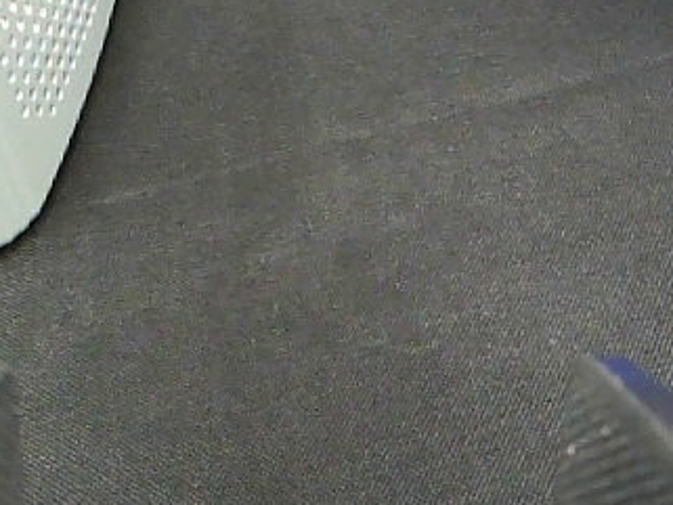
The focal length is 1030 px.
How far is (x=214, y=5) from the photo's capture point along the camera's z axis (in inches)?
21.10

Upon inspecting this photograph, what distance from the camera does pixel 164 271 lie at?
0.438 metres

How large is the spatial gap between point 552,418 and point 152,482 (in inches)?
5.81

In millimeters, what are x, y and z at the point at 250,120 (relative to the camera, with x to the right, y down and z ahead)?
(-41, -63, 486)

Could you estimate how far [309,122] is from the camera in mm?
483

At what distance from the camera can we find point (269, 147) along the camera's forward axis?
0.475 meters

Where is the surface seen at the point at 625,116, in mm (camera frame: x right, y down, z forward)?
(130, -62, 472)

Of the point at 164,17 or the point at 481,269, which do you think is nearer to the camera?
the point at 481,269

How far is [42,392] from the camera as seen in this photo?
40.8 centimetres

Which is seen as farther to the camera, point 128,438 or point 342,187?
point 342,187

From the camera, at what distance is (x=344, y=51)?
0.509 metres

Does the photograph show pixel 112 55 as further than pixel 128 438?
Yes

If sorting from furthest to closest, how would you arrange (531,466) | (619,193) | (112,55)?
(112,55)
(619,193)
(531,466)

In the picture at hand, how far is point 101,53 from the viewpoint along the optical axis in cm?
52.0

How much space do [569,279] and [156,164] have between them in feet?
0.625

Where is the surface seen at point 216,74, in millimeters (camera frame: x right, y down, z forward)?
(-59, -88, 506)

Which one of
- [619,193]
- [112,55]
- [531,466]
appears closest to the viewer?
[531,466]

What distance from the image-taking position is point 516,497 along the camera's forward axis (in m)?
0.373

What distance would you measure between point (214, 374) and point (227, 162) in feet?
0.358

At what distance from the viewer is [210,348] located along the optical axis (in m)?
0.415

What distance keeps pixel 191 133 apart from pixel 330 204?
0.080 m

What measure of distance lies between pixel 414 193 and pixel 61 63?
0.550 ft

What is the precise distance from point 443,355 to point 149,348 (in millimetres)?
116
